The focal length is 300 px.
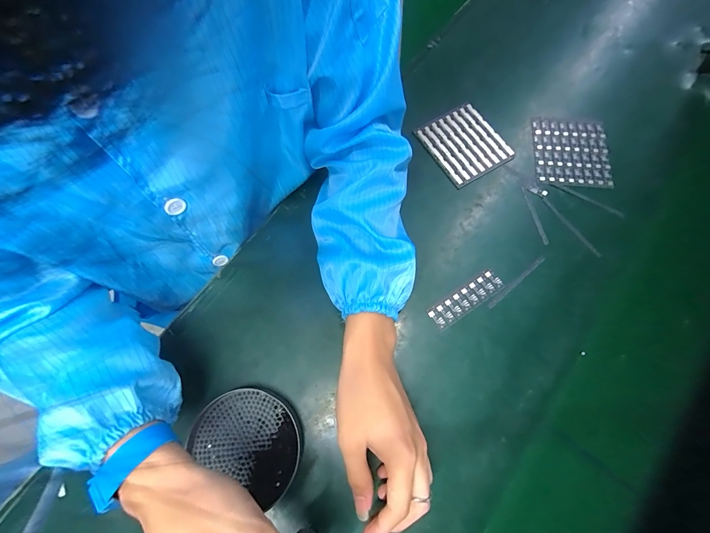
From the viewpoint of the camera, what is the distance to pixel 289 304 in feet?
1.199

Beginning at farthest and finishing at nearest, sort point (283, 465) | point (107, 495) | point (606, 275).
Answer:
point (606, 275)
point (283, 465)
point (107, 495)

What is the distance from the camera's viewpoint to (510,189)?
402mm

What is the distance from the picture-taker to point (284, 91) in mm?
277

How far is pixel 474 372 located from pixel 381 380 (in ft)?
0.415

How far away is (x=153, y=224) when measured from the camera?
12.28 inches

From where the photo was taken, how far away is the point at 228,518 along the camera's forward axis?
0.198m

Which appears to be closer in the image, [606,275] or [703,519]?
[606,275]

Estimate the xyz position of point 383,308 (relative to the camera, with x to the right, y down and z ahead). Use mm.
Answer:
(27, 40, 288)

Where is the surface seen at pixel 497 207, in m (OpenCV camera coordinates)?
(0.187, -0.077, 0.393)

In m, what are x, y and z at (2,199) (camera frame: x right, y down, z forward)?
(-0.268, -0.051, 0.228)

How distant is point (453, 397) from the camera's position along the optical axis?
0.326 meters

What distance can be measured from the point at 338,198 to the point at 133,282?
0.823 feet

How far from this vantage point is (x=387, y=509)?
246 millimetres

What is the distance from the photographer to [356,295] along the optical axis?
0.291m

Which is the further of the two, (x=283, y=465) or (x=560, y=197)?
(x=560, y=197)

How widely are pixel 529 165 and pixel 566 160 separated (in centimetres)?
4.6

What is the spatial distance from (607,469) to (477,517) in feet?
0.455

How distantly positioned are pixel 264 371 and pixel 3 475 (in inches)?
22.08

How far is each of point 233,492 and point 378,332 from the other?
0.535 feet

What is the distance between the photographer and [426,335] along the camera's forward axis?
34.6 centimetres

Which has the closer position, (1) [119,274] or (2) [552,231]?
(1) [119,274]

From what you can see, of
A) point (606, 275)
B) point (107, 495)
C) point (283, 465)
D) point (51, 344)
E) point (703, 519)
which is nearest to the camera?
point (107, 495)
